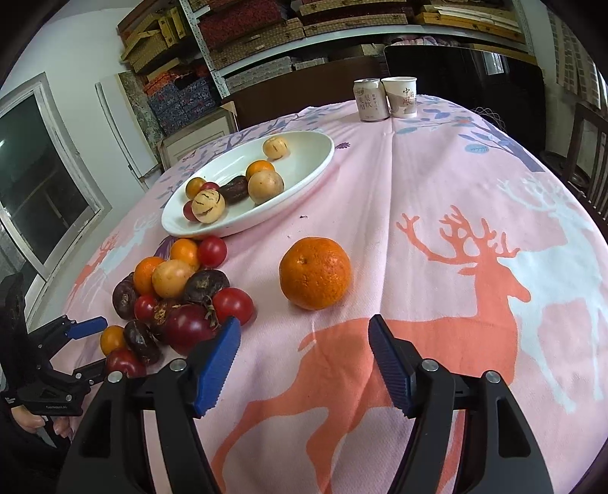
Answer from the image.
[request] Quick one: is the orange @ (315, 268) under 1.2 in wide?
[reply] no
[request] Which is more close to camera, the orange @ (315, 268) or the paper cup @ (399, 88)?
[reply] orange
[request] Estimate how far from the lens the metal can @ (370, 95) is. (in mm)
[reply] 362
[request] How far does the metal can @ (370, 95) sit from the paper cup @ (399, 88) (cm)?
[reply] 6.1
